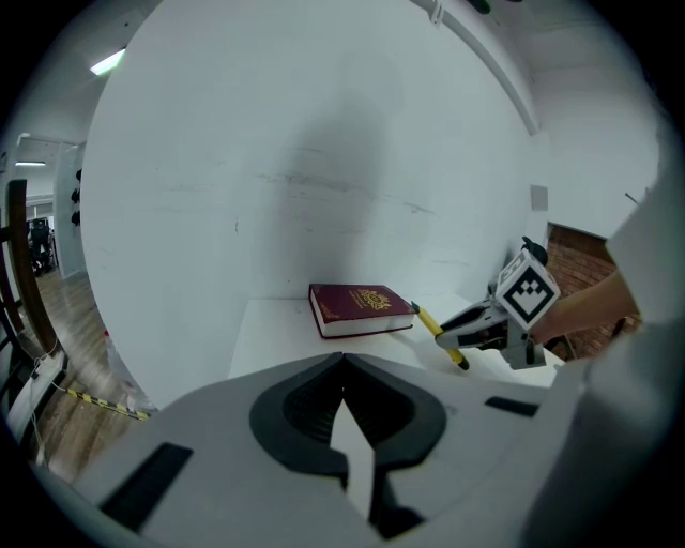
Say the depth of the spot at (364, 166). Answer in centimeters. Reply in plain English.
It's 34.8 centimeters away.

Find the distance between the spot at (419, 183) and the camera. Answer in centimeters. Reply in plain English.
Approximately 41.0 centimeters.

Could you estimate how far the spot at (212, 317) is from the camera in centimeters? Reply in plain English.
Roughly 34.3 centimeters from the viewpoint.

